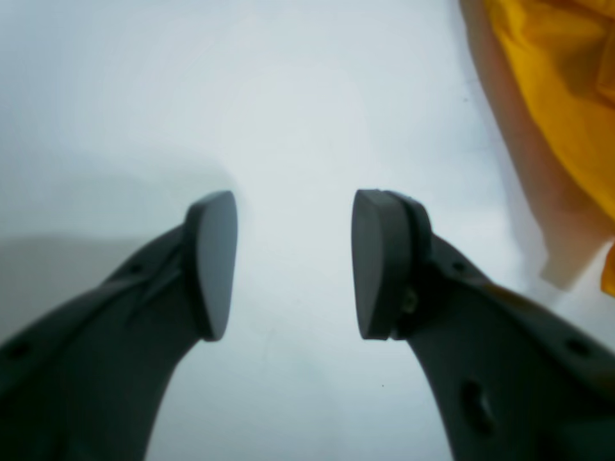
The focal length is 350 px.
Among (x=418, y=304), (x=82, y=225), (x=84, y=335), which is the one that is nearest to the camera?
(x=84, y=335)

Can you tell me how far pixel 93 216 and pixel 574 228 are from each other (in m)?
0.265

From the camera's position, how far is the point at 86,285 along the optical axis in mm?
175

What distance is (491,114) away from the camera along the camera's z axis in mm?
201

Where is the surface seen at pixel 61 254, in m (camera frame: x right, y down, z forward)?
(-0.125, 0.012, 0.175)

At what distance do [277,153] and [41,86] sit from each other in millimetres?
127

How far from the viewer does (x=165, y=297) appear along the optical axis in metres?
0.080

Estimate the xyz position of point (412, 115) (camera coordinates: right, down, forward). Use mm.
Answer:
(59, -65, 197)

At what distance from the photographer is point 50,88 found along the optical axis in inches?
7.06

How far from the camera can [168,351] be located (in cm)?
8.3

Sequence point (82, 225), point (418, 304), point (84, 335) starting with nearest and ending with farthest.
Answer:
point (84, 335), point (418, 304), point (82, 225)

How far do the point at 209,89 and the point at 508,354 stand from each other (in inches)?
7.16

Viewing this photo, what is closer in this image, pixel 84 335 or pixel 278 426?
pixel 84 335

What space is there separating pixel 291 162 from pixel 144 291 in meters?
0.126

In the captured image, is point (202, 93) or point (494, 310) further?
point (202, 93)

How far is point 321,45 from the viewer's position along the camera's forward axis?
7.69 inches

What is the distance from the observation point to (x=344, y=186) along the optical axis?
190 mm

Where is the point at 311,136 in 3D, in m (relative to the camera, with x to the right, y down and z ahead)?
(0.002, -0.051, 0.190)

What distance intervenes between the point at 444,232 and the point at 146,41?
0.192 meters

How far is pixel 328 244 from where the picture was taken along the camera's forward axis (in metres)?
0.187

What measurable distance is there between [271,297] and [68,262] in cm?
10.5

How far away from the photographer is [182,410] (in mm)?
174

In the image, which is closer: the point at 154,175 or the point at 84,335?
the point at 84,335
